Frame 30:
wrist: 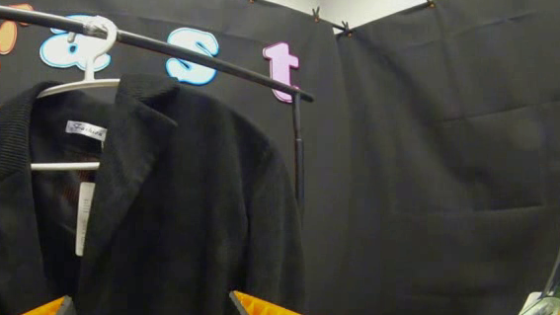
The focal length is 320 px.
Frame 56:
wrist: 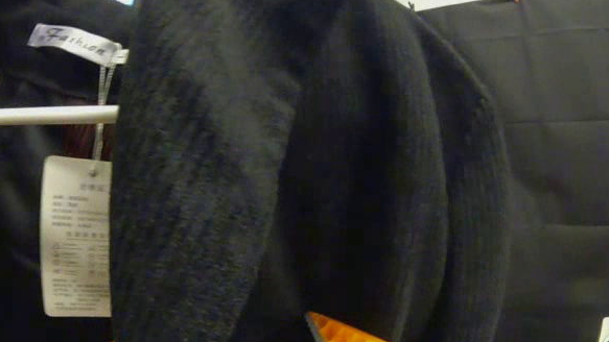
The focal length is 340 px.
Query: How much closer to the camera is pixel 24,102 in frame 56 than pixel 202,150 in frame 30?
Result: 0.16 meters
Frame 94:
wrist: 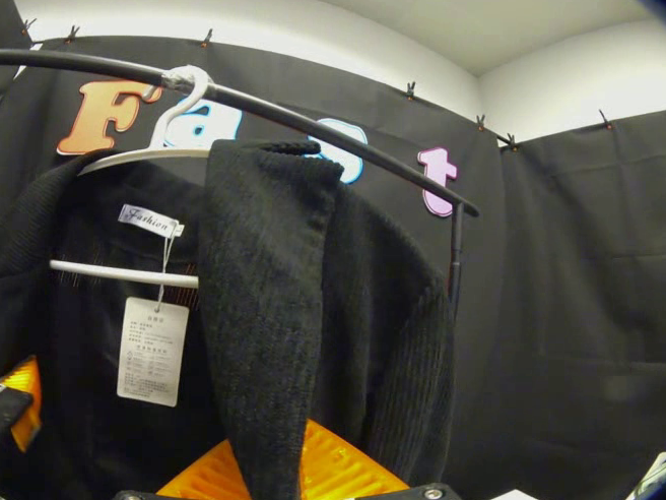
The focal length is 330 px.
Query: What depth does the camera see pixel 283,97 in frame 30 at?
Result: 1.34 meters
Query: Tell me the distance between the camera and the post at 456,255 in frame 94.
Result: 0.50 meters
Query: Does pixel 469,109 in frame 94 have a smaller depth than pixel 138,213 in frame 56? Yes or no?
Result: no
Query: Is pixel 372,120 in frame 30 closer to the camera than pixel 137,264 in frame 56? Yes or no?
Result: no
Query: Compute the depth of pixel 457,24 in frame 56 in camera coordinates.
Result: 1.23 meters
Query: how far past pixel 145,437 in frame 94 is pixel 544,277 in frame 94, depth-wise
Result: 0.91 meters
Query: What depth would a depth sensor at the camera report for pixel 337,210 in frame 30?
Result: 1.44 meters
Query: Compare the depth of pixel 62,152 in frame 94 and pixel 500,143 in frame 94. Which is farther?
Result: pixel 500,143 in frame 94
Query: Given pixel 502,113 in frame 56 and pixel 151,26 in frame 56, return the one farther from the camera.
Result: pixel 502,113 in frame 56
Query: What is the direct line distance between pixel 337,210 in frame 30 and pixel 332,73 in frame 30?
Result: 0.74 meters
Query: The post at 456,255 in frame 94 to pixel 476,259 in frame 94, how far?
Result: 0.79 meters
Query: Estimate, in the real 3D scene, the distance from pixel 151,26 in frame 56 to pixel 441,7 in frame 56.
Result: 1.62 meters
